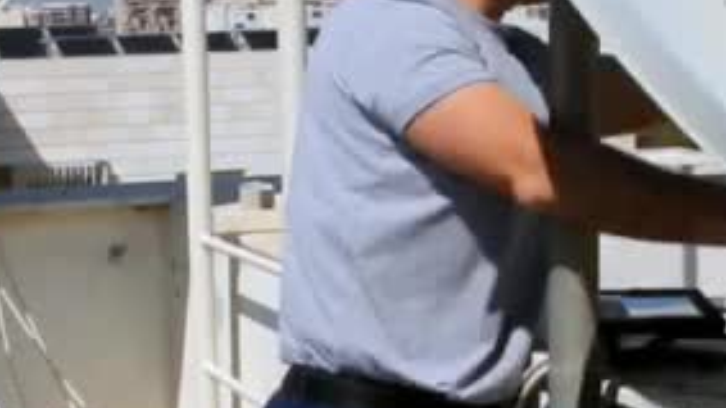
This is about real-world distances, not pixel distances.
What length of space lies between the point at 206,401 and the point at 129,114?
11.6m

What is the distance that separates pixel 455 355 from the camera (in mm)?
1697

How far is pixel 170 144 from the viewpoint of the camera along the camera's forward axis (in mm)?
15380

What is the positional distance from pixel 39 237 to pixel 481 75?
2.57m

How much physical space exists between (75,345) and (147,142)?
11.3 metres

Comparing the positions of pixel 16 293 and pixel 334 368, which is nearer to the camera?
pixel 334 368

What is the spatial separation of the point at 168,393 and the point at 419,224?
2485mm

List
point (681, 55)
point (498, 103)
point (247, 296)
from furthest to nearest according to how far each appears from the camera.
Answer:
point (247, 296)
point (498, 103)
point (681, 55)

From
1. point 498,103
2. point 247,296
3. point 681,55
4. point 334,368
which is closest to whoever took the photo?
point 681,55

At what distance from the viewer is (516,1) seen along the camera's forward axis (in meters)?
1.68

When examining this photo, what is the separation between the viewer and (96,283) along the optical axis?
400cm

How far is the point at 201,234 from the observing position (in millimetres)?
3493

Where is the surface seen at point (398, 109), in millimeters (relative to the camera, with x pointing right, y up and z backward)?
(33, 87, -1558)

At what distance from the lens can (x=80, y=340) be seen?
3.99 m

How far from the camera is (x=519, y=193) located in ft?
4.82

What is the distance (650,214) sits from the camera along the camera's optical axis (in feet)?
4.81

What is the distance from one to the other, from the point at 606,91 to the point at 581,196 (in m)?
0.38

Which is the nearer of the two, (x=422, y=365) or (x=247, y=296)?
(x=422, y=365)

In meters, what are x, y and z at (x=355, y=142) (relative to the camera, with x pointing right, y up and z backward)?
(-0.01, 0.06, -1.69)

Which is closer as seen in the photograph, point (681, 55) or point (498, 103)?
point (681, 55)

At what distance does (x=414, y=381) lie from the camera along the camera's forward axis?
66.8 inches

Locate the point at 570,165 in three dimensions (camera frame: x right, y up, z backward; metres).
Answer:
(0.18, 0.03, -1.45)

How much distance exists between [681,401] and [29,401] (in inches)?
102
